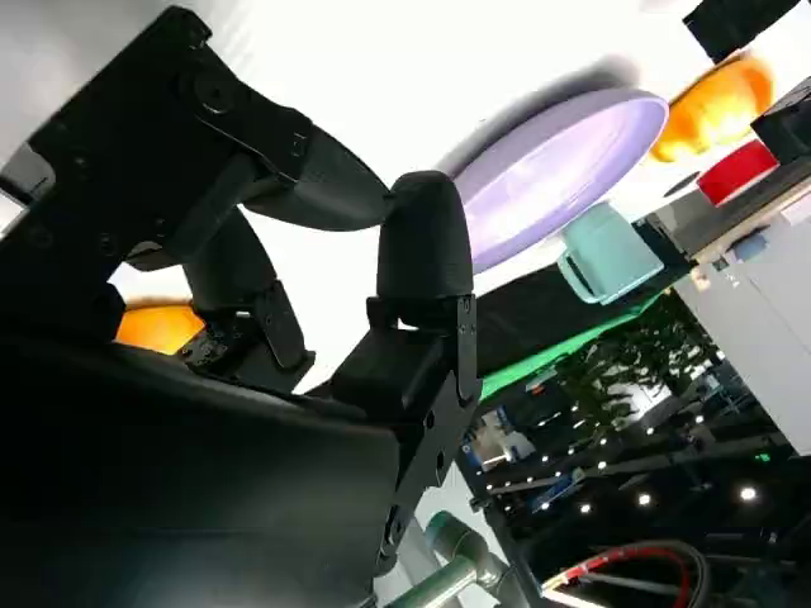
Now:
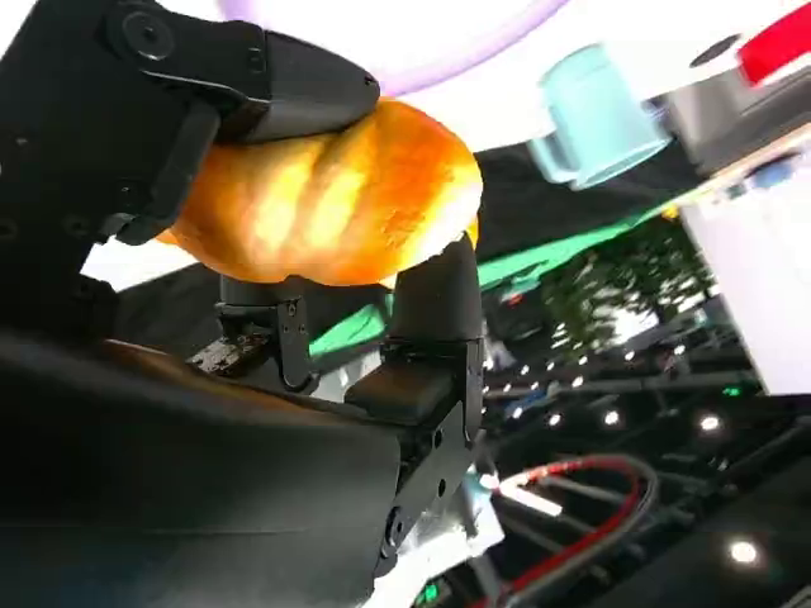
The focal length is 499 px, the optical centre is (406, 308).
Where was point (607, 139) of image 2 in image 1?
[622, 270]
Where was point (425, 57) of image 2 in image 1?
[497, 241]
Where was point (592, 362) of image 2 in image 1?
[614, 443]
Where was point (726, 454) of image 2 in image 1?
[773, 526]
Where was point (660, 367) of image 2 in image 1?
[684, 440]
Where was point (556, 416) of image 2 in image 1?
[586, 504]
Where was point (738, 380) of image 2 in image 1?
[766, 444]
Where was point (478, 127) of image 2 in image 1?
[515, 264]
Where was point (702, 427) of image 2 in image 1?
[742, 499]
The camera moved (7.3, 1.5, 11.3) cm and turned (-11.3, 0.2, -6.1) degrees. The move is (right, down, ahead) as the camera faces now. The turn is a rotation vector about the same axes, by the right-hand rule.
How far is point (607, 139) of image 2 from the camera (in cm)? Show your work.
In image 1: (622, 270)
Lens distortion: small
With the camera's turn undone = (622, 270) rotated by (11.3, -0.2, 6.1) degrees = (635, 193)
Disparity in y = 193 - 139 = 54 px
Pixels from centre = 193 - 308 = -115 px
Depth = (focal length · move down - pixels from centre · move ahead) / disparity = (499 · 1.5 - (-115) · 11.3) / 54 = (748.5 - (-1299.5)) / 54 = 2048 / 54 = 37.9 cm
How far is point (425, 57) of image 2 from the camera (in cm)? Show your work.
In image 1: (497, 241)
Lens distortion: small
With the camera's turn undone = (497, 241) rotated by (11.3, -0.2, 6.1) degrees = (512, 148)
Disparity in y = 148 - 57 = 91 px
Pixels from centre = 148 - 308 = -160 px
Depth = (focal length · move down - pixels from centre · move ahead) / disparity = (499 · 1.5 - (-160) · 11.3) / 91 = (748.5 - (-1808)) / 91 = 2556.5 / 91 = 28.1 cm
